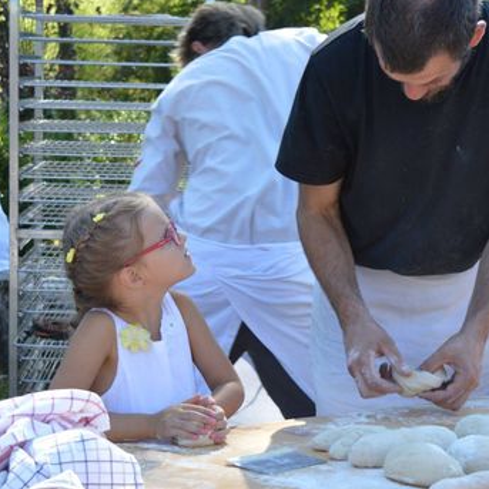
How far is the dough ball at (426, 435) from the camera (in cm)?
263.5
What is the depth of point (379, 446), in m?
2.566
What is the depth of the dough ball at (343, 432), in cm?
272.5
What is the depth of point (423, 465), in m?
2.438
